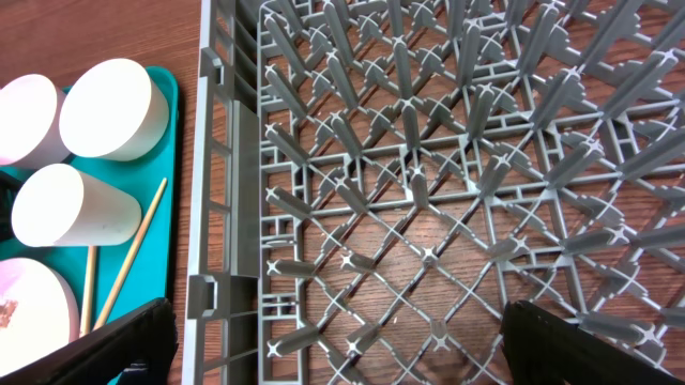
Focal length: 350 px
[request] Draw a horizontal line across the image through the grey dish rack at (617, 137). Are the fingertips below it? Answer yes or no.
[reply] Yes.
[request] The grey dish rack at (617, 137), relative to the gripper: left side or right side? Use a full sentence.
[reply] To line up with the grey dish rack at (617, 137), the gripper must shift right.
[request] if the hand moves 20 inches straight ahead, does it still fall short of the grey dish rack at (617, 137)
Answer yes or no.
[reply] no
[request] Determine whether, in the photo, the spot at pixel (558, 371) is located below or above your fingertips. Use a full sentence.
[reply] The spot at pixel (558, 371) appears below the fingertips in the photo.
